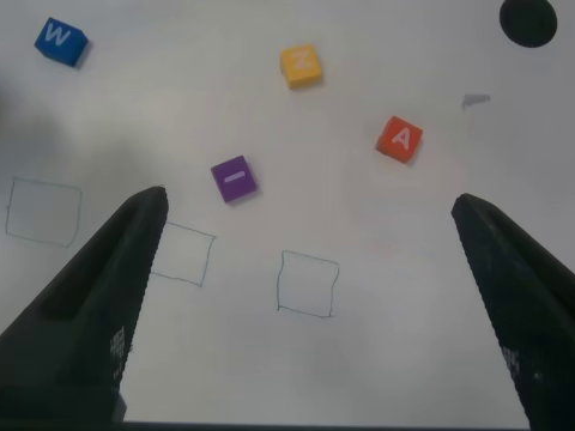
Find the depth of the spot at pixel <37, 286>. [cm] about 30.9cm
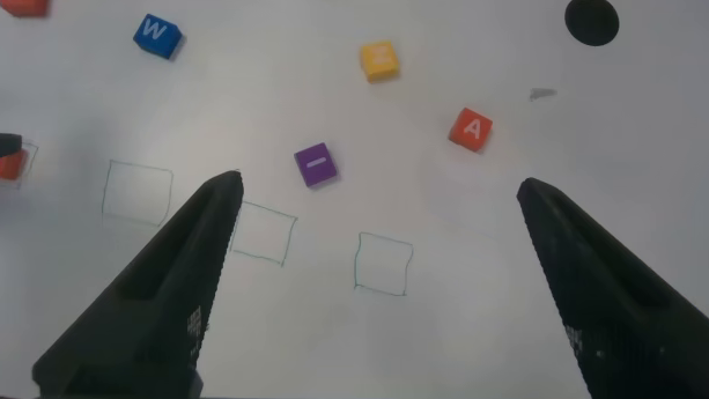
Find the depth of the spot at pixel <518, 335>. [cm] about 33.9cm
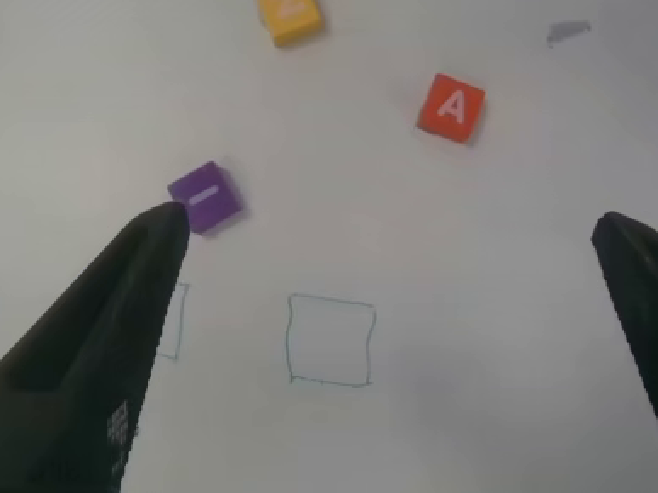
Find the depth of the spot at pixel <11, 371>. [cm] about 8.8cm
